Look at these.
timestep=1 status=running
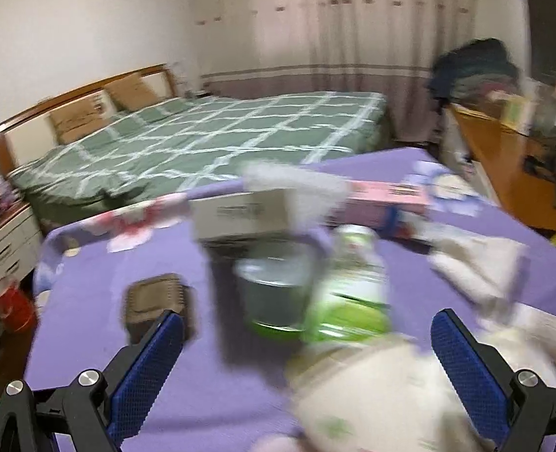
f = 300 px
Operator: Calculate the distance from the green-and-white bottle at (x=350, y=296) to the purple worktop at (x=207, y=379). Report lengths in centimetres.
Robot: About 12.4 centimetres.
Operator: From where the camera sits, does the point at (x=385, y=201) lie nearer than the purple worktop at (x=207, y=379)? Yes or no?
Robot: No.
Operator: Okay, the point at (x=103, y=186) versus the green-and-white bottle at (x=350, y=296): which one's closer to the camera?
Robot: The green-and-white bottle at (x=350, y=296).
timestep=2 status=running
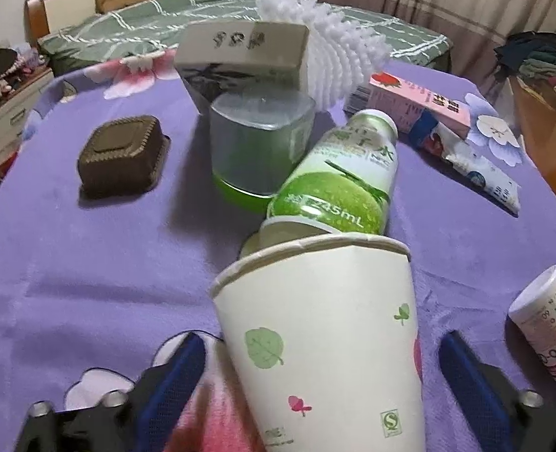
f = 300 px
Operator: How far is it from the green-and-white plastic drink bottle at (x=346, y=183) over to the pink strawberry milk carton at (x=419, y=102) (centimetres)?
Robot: About 17.6 centimetres.
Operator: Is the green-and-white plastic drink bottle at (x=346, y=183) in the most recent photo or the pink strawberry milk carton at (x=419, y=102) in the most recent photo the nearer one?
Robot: The green-and-white plastic drink bottle.
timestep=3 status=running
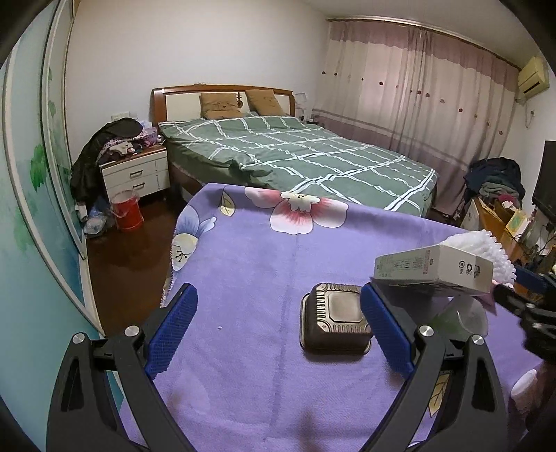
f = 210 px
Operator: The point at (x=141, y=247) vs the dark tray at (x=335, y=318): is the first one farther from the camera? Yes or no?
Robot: Yes.
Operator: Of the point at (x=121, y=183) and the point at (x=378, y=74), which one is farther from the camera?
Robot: The point at (x=378, y=74).
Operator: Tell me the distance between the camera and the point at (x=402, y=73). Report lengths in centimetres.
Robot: About 191.6 centimetres.
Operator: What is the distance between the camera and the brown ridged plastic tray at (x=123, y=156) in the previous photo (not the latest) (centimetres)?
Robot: About 18.1 centimetres.
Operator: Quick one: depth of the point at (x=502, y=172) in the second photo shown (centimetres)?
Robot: About 22.1 centimetres.
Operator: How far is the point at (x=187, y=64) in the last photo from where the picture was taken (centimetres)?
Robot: About 151.3 centimetres.
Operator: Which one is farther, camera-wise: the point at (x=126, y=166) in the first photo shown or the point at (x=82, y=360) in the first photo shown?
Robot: The point at (x=126, y=166) in the first photo shown.
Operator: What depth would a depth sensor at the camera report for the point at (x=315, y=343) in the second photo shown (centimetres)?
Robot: About 8.4 centimetres.
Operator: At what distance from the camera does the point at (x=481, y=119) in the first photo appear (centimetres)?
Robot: About 142.6 centimetres.
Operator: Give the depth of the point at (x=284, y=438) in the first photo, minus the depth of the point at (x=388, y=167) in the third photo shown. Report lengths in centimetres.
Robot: -119.3 centimetres.
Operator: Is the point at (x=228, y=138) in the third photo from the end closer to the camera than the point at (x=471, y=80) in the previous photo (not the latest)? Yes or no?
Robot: Yes.
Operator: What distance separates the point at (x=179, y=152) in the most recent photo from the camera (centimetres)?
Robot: About 139.6 centimetres.
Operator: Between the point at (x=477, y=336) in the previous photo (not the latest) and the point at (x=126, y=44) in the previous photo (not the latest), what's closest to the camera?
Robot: The point at (x=477, y=336) in the previous photo (not the latest).
